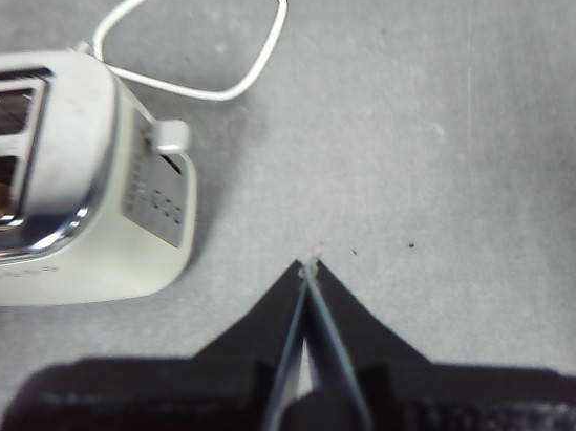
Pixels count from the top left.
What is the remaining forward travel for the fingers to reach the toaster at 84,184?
~155 mm
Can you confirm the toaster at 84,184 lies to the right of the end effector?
no
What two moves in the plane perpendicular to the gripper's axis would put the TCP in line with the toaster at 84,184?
left: 141 mm / down: 36 mm
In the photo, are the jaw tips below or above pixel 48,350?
above
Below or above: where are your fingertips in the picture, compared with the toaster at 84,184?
below
